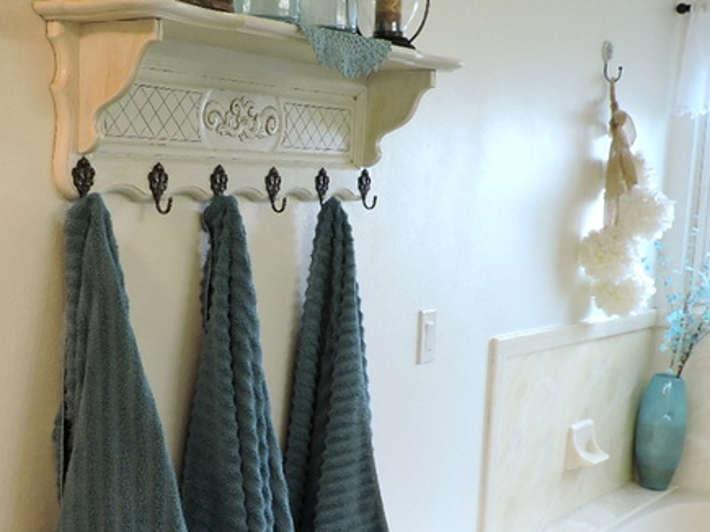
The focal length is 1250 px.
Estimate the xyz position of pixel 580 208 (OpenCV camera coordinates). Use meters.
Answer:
(0.59, -0.15, 3.47)

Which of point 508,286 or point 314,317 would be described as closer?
point 314,317

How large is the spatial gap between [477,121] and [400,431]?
2.34ft

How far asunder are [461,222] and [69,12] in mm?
1338

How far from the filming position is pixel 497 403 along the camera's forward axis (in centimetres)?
304

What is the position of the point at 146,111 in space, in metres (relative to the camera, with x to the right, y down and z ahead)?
(-0.30, -0.22, 1.82)

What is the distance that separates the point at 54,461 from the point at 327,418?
24.3 inches

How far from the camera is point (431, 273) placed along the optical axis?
270 cm

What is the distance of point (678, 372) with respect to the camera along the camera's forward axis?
13.2ft

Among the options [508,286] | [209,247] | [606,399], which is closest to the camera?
[209,247]

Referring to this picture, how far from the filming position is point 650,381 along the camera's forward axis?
13.3ft

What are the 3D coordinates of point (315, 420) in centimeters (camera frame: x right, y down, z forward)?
(-7, 28, 224)

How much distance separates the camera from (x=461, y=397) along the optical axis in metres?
2.88

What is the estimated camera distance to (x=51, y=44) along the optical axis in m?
1.68

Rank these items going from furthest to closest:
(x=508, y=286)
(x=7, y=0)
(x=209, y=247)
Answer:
(x=508, y=286)
(x=209, y=247)
(x=7, y=0)

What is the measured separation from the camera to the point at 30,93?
5.43 feet

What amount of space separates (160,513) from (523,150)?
1661 mm

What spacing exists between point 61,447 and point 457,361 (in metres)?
1.30

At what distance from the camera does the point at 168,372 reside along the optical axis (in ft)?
6.33

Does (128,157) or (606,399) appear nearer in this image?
(128,157)

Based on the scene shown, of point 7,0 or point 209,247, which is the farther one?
point 209,247

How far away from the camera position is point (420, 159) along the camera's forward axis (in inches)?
103

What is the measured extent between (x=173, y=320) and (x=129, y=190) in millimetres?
232
